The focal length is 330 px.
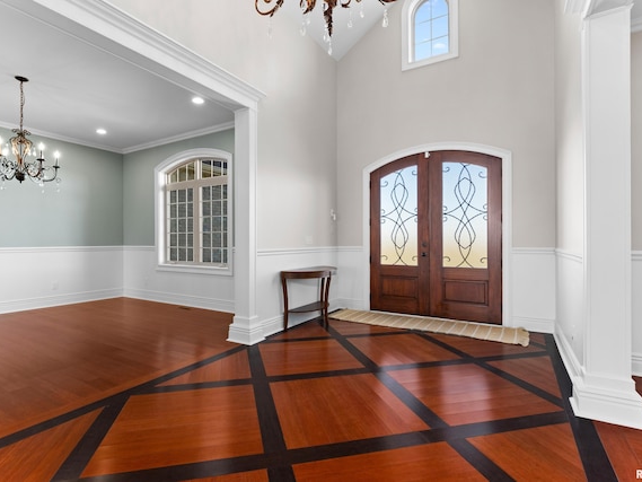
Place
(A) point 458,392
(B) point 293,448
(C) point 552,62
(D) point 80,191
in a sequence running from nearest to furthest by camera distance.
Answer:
1. (B) point 293,448
2. (A) point 458,392
3. (C) point 552,62
4. (D) point 80,191

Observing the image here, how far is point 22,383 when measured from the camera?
251 centimetres

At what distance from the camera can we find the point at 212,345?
11.3ft

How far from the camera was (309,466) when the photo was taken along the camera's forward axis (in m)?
1.62

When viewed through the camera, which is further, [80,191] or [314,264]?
[80,191]

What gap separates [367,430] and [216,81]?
318 cm

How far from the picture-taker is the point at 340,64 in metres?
5.32

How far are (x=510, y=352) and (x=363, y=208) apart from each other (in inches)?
105

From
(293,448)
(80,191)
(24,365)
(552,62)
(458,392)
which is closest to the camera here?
(293,448)

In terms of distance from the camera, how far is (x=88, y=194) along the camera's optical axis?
599 centimetres

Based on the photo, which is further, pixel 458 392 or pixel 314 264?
pixel 314 264

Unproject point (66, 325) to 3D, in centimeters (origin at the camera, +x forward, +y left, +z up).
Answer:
(422, 336, -111)

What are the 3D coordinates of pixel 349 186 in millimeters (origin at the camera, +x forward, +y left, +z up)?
(5191, -436, 855)

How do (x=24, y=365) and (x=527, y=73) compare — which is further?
(x=527, y=73)

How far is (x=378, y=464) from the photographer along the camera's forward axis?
1.64m

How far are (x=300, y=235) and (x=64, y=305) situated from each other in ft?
14.7

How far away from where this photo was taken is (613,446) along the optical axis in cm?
180

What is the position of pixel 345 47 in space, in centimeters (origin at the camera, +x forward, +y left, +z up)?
(518, -38, 303)

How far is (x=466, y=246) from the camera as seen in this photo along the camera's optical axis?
4.40m

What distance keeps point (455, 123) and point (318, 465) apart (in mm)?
4271

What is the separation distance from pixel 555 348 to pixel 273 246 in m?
3.16

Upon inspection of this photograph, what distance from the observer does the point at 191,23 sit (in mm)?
2866

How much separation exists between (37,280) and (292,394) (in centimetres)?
543
